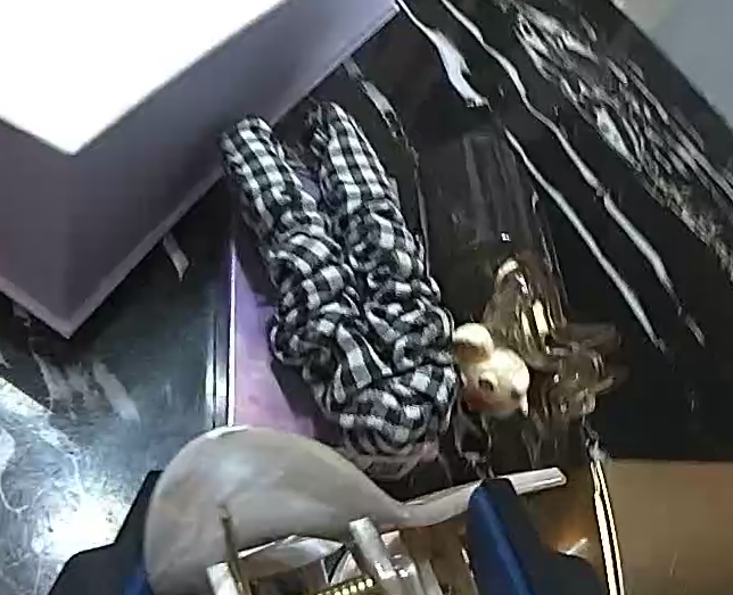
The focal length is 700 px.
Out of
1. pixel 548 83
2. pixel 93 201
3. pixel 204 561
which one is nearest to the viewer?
pixel 204 561

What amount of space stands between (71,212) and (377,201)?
7.0 cm

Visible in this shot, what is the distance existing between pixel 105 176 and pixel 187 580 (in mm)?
85

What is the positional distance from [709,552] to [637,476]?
2.7 centimetres

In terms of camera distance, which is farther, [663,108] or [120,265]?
[663,108]

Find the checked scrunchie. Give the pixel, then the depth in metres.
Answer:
[348,269], 0.150 metres

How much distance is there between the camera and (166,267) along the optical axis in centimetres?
18.1

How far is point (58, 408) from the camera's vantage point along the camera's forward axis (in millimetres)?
148

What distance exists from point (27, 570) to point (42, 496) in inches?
0.67

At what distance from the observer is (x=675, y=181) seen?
1.021ft

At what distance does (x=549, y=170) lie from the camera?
0.893 feet

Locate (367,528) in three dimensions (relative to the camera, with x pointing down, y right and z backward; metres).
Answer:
(0.032, 0.000, -0.093)

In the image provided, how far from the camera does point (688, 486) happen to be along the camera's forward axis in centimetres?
15.1

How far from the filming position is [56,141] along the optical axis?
11.6cm

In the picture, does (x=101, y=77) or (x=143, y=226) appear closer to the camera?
(x=143, y=226)

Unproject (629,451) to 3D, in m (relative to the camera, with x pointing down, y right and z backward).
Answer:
(0.047, 0.082, -0.203)

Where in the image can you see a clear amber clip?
(553,337)

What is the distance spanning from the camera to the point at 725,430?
0.225 meters

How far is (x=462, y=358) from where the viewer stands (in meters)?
0.150
